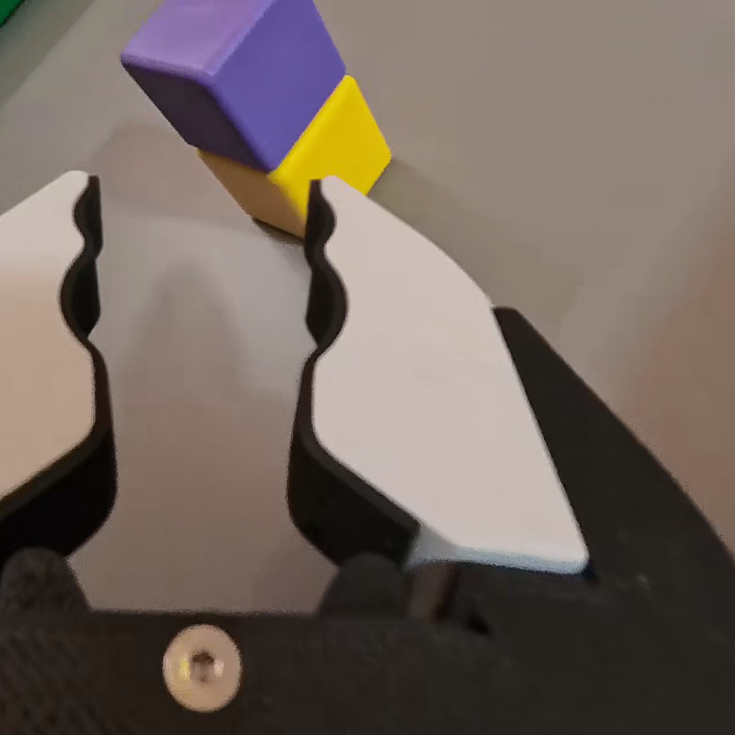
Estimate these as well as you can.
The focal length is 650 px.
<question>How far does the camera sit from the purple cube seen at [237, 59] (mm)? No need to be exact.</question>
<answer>150</answer>
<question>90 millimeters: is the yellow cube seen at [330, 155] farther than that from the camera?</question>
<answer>Yes</answer>
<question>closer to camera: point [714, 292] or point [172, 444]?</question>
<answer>point [714, 292]</answer>
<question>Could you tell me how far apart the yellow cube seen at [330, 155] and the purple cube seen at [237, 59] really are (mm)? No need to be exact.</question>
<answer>51</answer>
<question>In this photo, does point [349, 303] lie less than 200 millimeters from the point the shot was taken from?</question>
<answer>Yes</answer>
